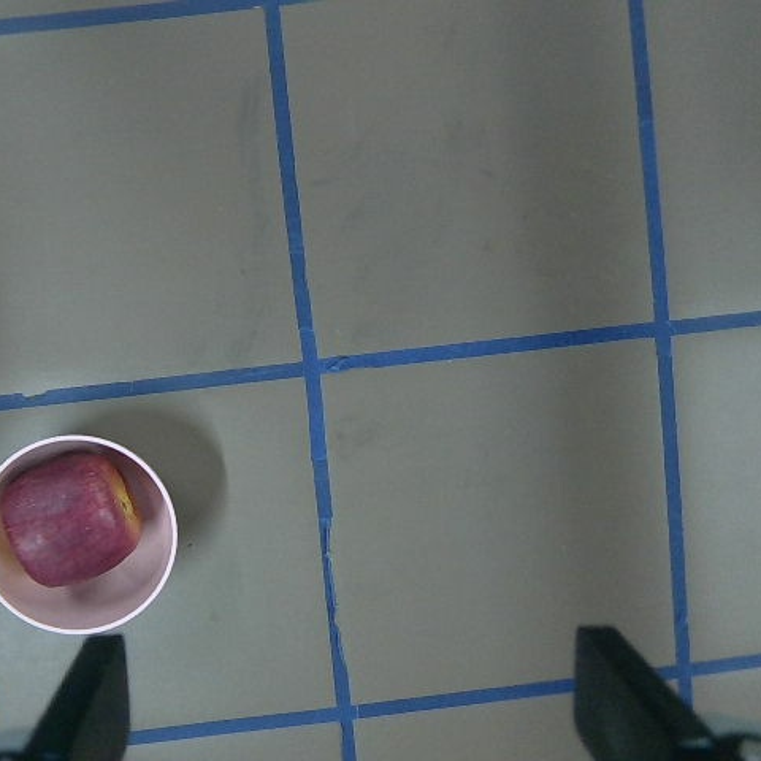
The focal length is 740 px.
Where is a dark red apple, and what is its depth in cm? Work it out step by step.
Pixel: (72, 522)
Edge pixels: (10, 543), (127, 495)
Size in pixels = sqrt((127 - 10)^2 + (543 - 495)^2) = 126 px
True size ≈ 7.2 cm
Depth = focal length * true size / size in pixels = 740 * 7.2 / 126 = 42.3 cm
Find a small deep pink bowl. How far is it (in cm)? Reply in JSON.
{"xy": [92, 606], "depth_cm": 46.3}
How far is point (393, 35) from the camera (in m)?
0.466
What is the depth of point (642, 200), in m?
0.479
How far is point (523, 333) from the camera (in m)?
0.484
